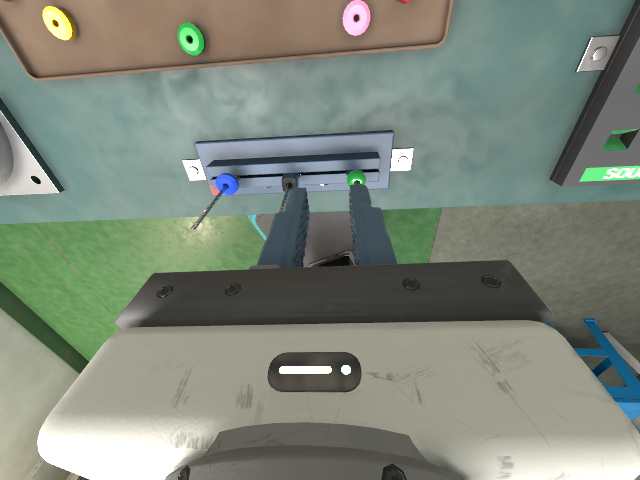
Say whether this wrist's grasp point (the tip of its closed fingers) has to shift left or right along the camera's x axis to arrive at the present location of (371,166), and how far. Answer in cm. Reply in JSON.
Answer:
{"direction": "right", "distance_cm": 4.4}

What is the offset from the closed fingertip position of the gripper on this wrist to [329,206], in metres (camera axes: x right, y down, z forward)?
(0.006, -0.015, 0.144)

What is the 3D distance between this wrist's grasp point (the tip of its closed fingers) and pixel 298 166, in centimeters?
10.2

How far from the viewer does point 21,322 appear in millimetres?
1672

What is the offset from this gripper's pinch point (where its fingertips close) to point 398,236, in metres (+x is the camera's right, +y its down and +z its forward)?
(0.381, 0.008, 1.109)

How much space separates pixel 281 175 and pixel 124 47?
16.6cm

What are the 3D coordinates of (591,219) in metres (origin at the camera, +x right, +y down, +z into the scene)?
(1.239, -0.094, 1.176)

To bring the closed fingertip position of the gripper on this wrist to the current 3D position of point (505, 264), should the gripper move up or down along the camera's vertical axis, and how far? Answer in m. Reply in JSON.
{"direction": "down", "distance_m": 0.032}

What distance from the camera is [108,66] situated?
0.227 metres

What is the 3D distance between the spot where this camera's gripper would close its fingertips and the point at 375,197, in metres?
0.149

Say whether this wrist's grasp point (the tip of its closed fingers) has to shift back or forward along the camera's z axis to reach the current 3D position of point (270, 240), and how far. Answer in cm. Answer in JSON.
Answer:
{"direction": "back", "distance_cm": 4.8}

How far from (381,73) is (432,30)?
0.046 metres

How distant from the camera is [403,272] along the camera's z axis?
0.244ft

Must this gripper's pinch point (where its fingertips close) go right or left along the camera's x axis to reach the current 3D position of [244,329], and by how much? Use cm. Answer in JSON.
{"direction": "left", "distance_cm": 2.4}

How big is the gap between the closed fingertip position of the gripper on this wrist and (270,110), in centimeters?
14.1

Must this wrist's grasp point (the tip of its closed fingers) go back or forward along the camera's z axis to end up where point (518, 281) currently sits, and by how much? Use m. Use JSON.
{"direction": "back", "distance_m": 0.094}

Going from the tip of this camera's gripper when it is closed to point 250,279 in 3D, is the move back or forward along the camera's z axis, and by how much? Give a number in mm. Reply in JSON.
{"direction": "back", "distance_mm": 84}

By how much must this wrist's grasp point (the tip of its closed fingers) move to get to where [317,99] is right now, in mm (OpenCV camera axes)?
(-8, -106, 78)

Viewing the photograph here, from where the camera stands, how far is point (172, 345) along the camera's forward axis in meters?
0.061

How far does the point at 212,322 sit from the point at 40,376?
2720mm
